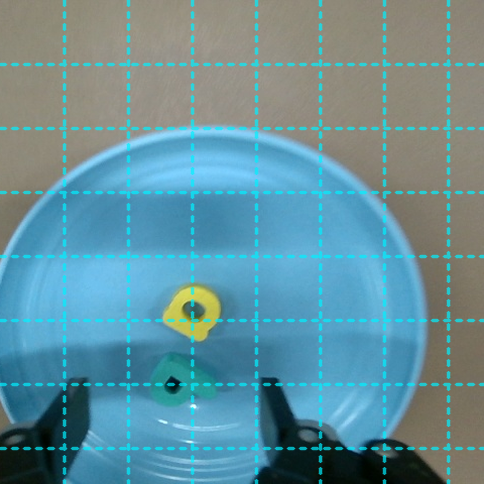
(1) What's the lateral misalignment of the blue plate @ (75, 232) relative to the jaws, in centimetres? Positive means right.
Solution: -4.5
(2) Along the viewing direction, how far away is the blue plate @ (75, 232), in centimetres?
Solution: 17.4
